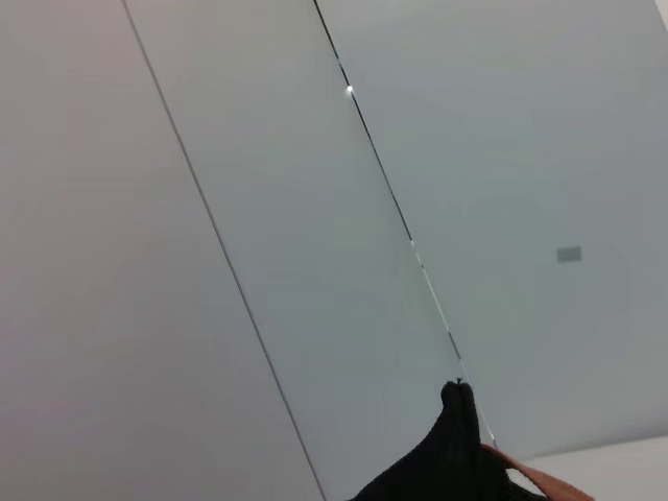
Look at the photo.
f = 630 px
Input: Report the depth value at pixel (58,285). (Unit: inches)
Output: Approximately 16.9 inches.
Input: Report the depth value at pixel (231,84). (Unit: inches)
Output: Approximately 27.6 inches.
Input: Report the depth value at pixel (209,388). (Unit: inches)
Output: Approximately 20.8 inches.
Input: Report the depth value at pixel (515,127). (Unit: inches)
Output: Approximately 34.0 inches.
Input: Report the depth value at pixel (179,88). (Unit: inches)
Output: Approximately 24.5 inches.
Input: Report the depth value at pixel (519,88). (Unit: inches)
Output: Approximately 33.6 inches.
